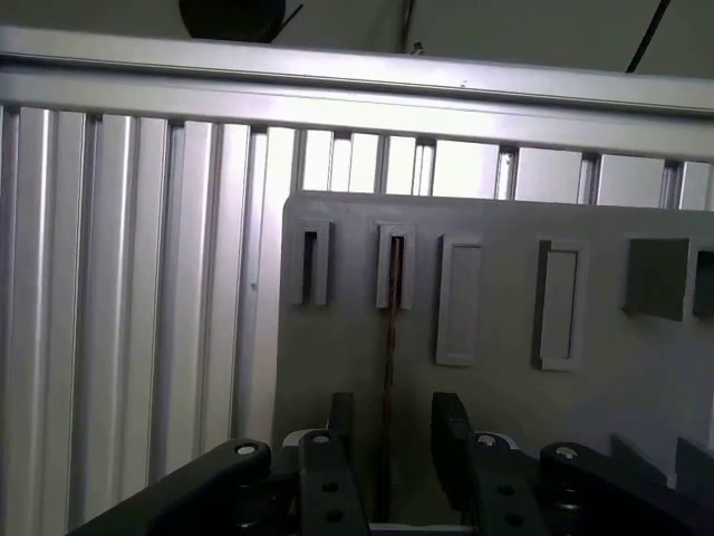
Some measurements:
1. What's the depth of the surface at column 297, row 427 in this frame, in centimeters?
About 20.8 cm.
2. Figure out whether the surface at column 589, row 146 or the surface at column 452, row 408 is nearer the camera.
The surface at column 452, row 408.
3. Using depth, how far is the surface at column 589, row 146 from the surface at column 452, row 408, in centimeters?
About 14.6 cm.
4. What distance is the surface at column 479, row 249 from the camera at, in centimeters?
About 19.6 cm.
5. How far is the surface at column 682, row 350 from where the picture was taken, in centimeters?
About 20.4 cm.
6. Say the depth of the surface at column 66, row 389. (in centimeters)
About 21.6 cm.
